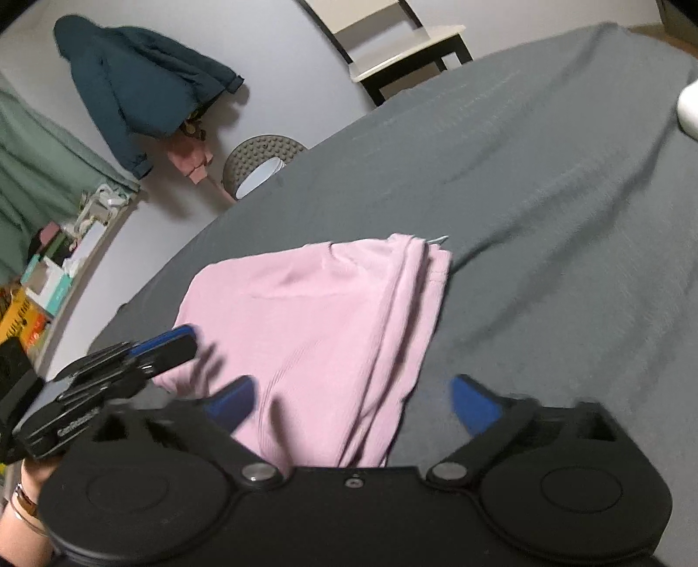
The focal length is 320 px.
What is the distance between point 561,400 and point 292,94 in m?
1.58

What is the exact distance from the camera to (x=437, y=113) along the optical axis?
12.00 inches

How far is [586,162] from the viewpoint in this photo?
16.8cm

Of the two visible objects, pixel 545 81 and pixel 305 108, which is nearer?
pixel 545 81

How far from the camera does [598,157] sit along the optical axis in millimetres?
164

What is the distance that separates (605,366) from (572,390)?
20 mm

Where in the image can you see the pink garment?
[314,323]

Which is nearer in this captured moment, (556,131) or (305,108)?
(556,131)

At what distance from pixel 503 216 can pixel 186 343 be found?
261 mm

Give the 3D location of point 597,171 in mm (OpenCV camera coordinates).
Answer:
(164, -89, 160)

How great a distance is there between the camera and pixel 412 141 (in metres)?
0.30

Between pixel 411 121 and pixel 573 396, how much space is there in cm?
32.6

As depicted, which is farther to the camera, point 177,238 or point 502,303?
point 177,238

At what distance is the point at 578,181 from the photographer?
16.6cm

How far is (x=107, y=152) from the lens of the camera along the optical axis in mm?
986

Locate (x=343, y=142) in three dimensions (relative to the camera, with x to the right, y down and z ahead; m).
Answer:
(-0.014, -0.209, 0.389)

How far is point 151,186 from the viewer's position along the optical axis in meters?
1.22

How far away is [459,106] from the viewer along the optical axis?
291 millimetres
